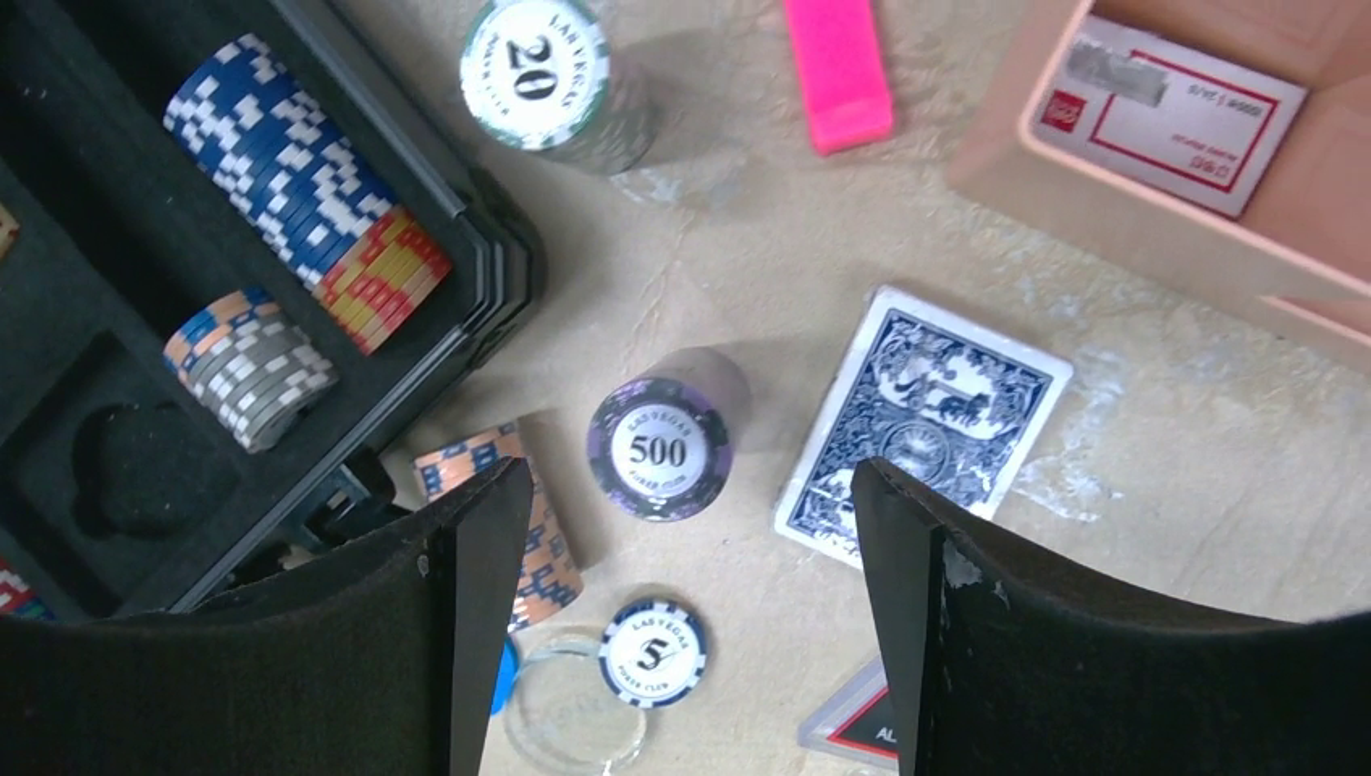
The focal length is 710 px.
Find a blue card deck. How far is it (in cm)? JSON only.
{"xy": [922, 424], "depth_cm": 22.5}
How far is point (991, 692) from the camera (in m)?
0.081
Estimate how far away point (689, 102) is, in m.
0.236
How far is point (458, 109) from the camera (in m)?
0.249
